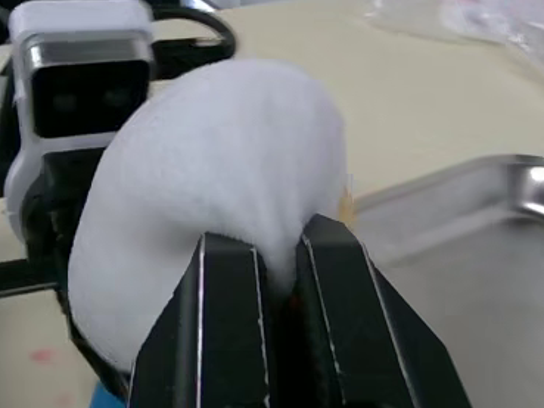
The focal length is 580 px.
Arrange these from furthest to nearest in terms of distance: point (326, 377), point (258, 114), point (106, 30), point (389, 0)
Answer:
point (389, 0) → point (106, 30) → point (258, 114) → point (326, 377)

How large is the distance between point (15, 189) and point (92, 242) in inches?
4.52

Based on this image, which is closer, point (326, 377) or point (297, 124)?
point (326, 377)

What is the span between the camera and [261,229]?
0.272ft

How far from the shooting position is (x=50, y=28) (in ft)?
0.608

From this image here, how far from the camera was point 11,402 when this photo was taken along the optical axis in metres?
0.227

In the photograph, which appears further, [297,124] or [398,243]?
[398,243]

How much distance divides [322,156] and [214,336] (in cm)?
4.4

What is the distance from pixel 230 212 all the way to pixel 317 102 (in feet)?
0.106

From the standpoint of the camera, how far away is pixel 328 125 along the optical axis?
0.105 m

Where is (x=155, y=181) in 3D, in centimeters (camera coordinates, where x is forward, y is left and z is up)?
(9.5, 2.0, 0.4)

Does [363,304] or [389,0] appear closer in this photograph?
[363,304]

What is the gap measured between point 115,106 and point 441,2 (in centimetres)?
50.1

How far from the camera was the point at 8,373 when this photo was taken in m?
0.240

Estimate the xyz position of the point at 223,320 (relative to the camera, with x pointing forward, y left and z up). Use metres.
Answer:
(0.066, 0.006, -0.013)

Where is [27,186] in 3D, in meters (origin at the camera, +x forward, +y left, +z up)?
(0.205, 0.091, 0.007)

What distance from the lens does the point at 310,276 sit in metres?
0.074

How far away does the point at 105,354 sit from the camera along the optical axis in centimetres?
11.1

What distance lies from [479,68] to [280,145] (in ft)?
1.513

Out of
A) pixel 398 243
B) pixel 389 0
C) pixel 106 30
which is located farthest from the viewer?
pixel 389 0

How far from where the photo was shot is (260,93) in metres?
0.101

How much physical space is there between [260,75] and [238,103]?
1.1cm

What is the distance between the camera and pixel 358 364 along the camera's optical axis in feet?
0.208
